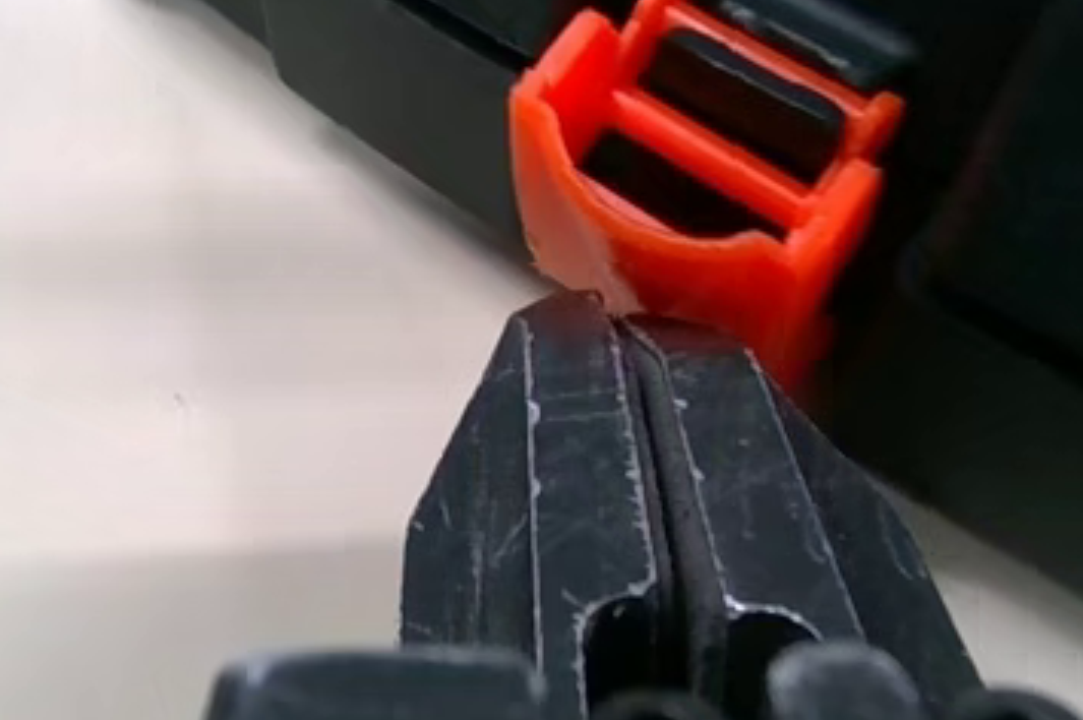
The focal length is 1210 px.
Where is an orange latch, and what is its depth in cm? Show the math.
Pixel: (694, 172)
Edge pixels: (520, 80), (852, 254)
Size in the image = sqrt((852 - 520)**2 + (254 - 80)**2) = 375 px
Actual size ~ 3.0 cm
Depth = focal length * actual size / size in the image = 1210 * 3.0 / 375 = 9.7 cm
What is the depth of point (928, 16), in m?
0.092
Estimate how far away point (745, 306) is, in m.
0.093
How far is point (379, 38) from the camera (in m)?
0.121
